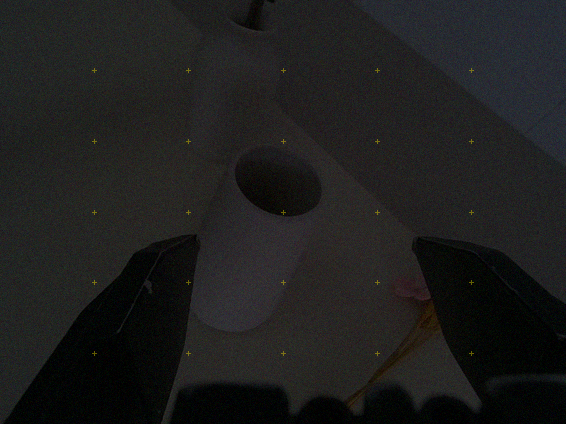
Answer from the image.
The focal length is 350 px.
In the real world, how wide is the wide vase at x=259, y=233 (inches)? around 2.6 in
